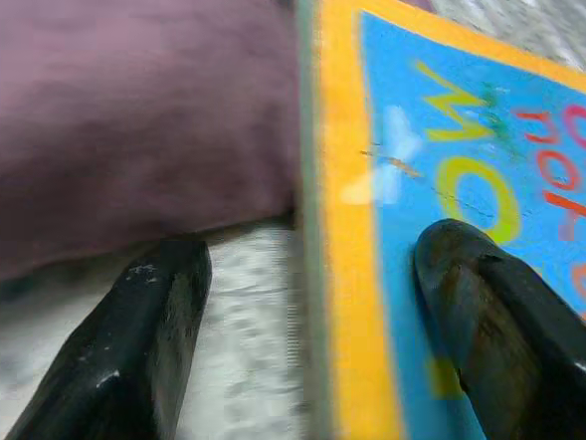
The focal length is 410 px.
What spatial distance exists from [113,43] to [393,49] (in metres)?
0.10

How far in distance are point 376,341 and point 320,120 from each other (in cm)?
6.0

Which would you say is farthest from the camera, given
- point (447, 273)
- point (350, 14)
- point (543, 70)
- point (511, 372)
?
point (543, 70)

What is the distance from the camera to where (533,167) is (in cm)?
14.2

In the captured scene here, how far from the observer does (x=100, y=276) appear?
0.10m

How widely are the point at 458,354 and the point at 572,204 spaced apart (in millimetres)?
90

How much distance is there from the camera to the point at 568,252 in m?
0.13

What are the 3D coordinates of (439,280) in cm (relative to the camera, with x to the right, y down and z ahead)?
(3.2, 1.3, 9.0)

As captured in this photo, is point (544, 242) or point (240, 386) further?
point (544, 242)

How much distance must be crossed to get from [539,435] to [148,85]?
9.0cm

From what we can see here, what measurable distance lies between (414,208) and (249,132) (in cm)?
5.0

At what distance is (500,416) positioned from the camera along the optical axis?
0.07m

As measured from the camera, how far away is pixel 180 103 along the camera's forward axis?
8.5 centimetres

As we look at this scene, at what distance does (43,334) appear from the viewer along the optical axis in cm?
8.8

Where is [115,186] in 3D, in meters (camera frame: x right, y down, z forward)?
(-0.035, -0.007, 0.081)

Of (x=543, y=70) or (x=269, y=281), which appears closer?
(x=269, y=281)

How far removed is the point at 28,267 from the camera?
82 millimetres

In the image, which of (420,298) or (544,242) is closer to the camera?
(420,298)

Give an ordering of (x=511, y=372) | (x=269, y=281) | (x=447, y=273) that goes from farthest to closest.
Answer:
(x=269, y=281)
(x=447, y=273)
(x=511, y=372)

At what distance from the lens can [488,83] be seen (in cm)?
15.4

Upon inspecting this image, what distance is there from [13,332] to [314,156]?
8.1 cm

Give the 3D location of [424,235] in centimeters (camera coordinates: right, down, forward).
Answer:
(3.3, 0.4, 10.3)

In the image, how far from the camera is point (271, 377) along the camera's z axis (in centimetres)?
9.7
